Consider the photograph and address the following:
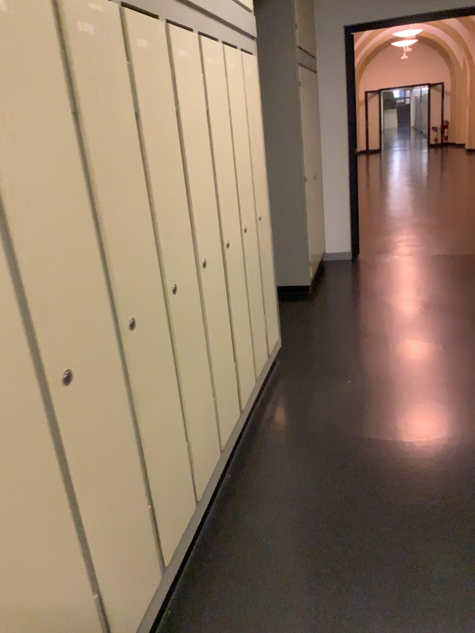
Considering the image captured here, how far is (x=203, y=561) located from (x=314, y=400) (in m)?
1.20

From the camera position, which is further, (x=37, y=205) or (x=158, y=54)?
(x=158, y=54)

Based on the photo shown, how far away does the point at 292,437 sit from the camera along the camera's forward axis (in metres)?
2.55

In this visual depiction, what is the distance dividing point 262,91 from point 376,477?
9.77ft

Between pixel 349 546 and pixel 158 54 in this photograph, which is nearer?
pixel 158 54

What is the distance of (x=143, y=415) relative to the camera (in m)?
1.49

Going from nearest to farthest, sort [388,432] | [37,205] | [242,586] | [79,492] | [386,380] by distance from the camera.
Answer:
[37,205] → [79,492] → [242,586] → [388,432] → [386,380]

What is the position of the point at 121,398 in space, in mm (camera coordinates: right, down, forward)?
(-296, 228, 1362)

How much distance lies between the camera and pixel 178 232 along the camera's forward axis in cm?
175

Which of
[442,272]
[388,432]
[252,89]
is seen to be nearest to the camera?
[388,432]

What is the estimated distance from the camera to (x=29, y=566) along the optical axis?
1.01m

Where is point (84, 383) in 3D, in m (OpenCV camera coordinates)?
(-0.34, 0.17, 1.20)

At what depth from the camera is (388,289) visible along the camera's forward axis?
4.52 metres

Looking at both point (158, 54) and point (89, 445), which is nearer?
point (89, 445)

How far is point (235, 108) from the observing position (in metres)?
2.44

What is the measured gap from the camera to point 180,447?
1.75 metres

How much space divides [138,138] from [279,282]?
330 centimetres

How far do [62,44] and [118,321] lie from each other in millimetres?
643

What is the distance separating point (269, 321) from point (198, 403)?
1228 millimetres

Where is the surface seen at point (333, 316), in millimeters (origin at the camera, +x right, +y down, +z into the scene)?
(744, 53, 4035)

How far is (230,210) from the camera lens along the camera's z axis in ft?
7.65

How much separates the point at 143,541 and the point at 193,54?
1621mm

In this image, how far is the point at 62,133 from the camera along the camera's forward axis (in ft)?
3.66
